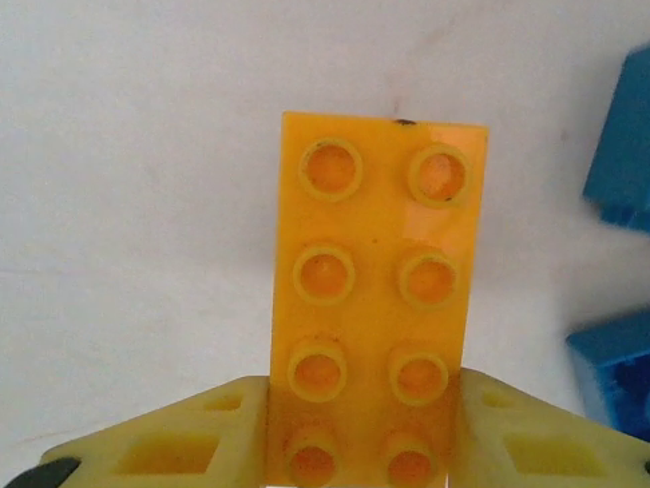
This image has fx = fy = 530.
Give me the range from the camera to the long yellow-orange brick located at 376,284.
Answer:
The long yellow-orange brick located at 376,284 sits about 3.2 inches away.
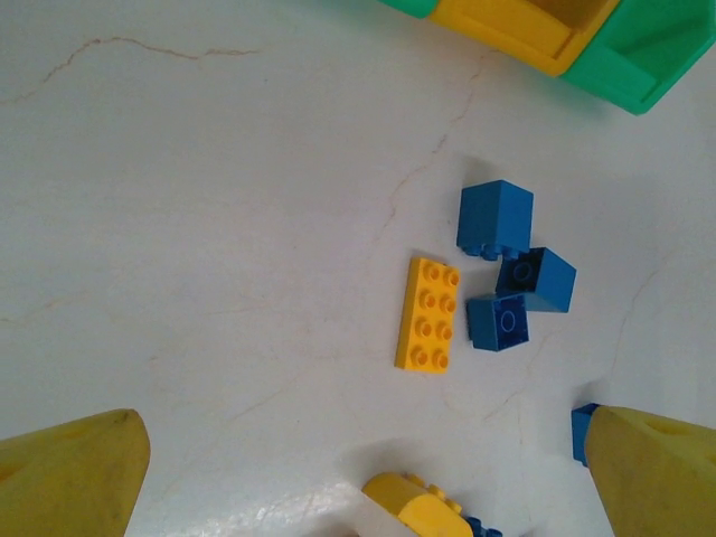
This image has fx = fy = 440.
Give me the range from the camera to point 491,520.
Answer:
Point 491,520 sits about 11.4 inches away.
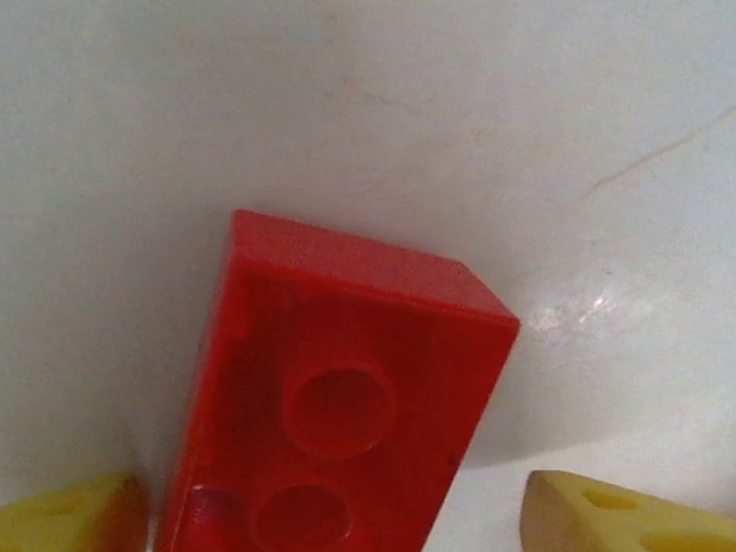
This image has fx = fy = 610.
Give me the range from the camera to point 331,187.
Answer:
Point 331,187 sits about 3.1 inches away.
